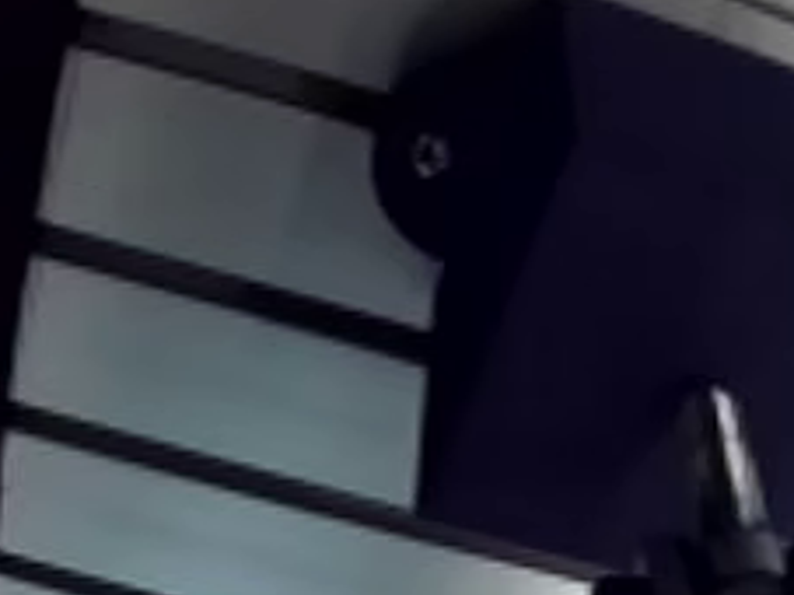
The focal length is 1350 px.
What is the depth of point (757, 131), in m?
0.217
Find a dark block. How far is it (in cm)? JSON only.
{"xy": [683, 208], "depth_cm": 19.1}
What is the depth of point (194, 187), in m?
0.265
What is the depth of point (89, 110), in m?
0.253
